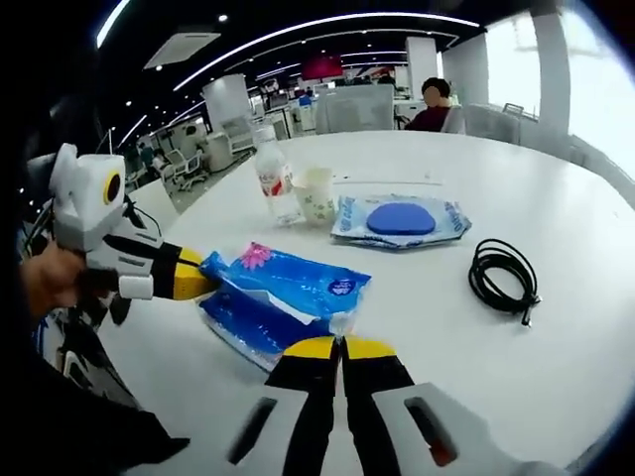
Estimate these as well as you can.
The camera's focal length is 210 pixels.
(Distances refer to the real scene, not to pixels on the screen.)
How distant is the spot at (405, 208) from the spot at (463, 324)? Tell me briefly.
I get 18.8 cm.
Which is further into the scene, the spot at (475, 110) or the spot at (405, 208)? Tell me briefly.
The spot at (475, 110) is farther.
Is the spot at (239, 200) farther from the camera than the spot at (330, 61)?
no
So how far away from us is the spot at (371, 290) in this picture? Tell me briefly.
Somewhere near 22.3 cm.
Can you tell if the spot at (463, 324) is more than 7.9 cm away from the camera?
yes
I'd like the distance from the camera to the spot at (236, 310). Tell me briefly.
It's 15.4 cm away.
